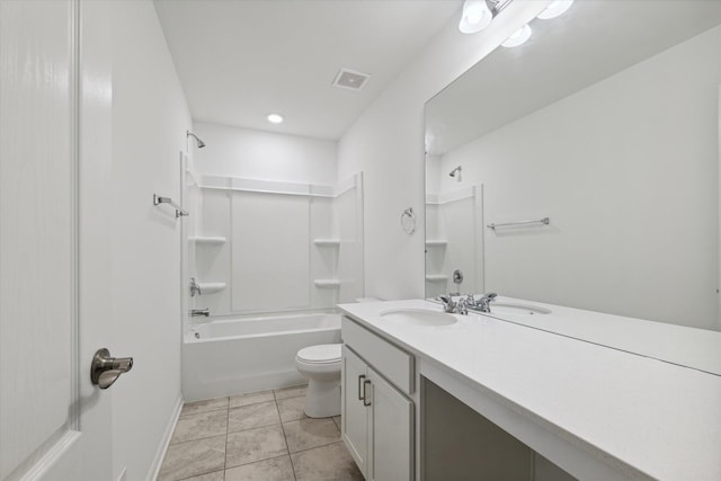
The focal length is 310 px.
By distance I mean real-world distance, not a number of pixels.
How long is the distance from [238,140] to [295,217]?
1034 millimetres

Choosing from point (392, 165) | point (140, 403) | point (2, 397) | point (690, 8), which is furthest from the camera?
point (392, 165)

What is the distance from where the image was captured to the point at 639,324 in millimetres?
980

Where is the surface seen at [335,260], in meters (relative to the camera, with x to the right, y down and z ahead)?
(-0.31, 0.25, 3.73)

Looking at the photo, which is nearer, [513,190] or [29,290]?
[29,290]

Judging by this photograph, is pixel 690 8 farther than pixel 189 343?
No

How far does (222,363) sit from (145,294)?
1291mm

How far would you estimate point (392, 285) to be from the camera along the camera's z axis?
2.40 meters

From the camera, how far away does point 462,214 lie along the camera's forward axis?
174 centimetres

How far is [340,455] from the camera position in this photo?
1.79 m

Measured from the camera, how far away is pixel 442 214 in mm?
1873

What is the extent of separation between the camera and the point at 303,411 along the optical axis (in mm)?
2307

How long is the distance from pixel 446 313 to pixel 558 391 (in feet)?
2.92

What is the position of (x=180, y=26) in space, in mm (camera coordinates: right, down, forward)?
(-1066, -1270, 1829)

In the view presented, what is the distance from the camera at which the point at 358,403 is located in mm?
1534

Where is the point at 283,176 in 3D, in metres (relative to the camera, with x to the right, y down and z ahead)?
(-0.88, -0.74, 3.53)

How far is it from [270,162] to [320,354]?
7.24 feet

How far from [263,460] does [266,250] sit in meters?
2.09

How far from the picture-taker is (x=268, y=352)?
8.83ft

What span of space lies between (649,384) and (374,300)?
6.48 ft

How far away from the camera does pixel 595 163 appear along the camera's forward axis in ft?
3.54

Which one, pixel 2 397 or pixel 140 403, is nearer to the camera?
pixel 2 397

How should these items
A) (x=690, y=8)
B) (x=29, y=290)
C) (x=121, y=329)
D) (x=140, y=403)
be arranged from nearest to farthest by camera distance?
1. (x=29, y=290)
2. (x=690, y=8)
3. (x=121, y=329)
4. (x=140, y=403)
